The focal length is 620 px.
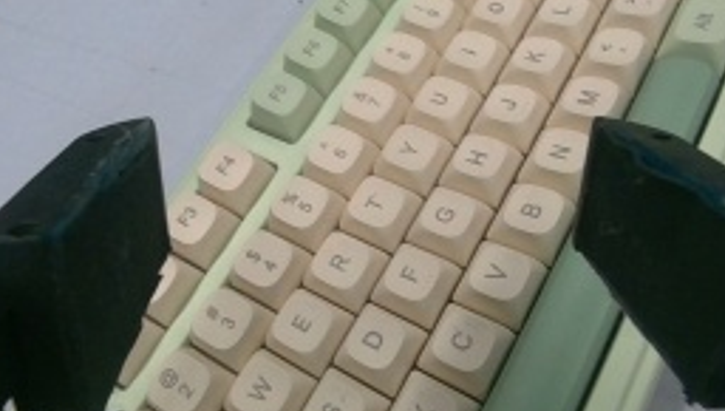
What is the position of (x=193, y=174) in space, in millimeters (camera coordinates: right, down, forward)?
(-51, -9, 185)

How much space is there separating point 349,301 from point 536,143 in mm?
67

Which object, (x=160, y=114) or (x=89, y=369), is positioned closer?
(x=89, y=369)

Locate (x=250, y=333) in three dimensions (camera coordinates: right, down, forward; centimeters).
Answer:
(-2.9, 3.3, 15.7)

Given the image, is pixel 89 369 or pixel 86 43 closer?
pixel 89 369

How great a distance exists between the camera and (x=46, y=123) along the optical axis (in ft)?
0.897

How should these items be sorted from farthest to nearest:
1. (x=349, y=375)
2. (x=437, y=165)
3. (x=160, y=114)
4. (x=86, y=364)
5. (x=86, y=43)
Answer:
(x=86, y=43), (x=160, y=114), (x=437, y=165), (x=349, y=375), (x=86, y=364)

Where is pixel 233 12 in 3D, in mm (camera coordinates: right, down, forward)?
(-59, -88, 277)

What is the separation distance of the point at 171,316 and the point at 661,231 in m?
0.127

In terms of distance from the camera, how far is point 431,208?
16.3 centimetres

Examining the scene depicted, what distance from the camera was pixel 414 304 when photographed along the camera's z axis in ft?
0.496

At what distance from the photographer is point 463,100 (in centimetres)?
17.7

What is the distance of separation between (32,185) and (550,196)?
0.118 m

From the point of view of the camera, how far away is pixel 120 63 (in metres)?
0.281

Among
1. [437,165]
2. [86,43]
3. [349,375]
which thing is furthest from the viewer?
[86,43]

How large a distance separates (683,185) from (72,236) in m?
0.079

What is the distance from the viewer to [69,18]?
1.022 feet

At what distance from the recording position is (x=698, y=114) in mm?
161

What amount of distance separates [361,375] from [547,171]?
0.230 ft

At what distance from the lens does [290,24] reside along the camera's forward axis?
0.263 meters

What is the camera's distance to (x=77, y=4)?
315 millimetres

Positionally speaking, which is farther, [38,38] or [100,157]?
[38,38]

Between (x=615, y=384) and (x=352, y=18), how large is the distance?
130 mm
